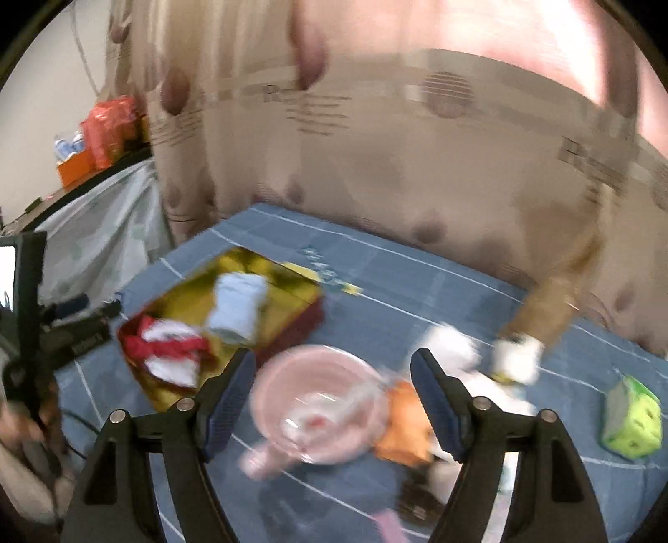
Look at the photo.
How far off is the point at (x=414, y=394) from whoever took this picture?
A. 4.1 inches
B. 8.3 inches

B

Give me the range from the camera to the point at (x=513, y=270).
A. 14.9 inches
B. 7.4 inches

A

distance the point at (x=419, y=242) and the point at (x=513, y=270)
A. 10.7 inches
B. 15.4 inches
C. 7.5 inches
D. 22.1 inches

C

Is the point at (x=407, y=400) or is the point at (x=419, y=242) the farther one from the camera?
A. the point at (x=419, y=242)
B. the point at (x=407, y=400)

A

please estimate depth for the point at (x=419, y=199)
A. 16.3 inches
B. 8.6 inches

A

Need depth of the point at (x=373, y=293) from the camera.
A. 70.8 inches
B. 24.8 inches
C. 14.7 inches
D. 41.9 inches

C

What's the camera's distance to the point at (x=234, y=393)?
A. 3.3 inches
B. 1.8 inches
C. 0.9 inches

A

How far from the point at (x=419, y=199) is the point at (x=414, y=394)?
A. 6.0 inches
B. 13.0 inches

B

